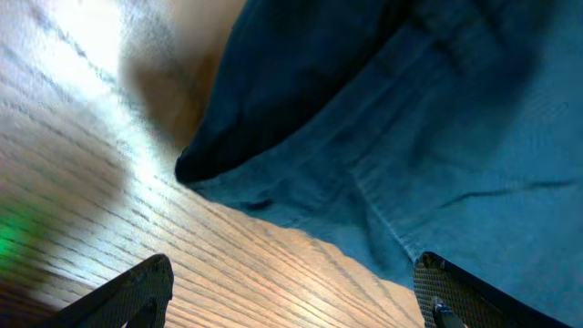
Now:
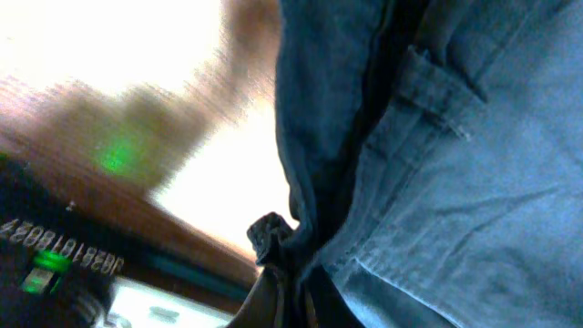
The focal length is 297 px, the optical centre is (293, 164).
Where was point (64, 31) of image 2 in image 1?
out of view
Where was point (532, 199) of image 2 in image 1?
hidden
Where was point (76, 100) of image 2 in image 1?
out of view
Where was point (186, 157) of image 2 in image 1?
[73, 255]
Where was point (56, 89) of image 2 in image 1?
out of view
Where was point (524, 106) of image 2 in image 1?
[421, 199]
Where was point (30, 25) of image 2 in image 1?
out of view
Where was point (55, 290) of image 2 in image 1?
moved
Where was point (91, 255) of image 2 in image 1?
out of view
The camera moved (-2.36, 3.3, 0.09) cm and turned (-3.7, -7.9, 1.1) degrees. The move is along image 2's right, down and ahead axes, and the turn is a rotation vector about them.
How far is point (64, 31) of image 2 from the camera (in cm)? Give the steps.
Match in image 1: out of view, so can't triangulate
Depth by eye ≈ 9.6 cm
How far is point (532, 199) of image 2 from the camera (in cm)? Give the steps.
Match in image 1: hidden, so can't triangulate
Depth by eye ≈ 16.5 cm
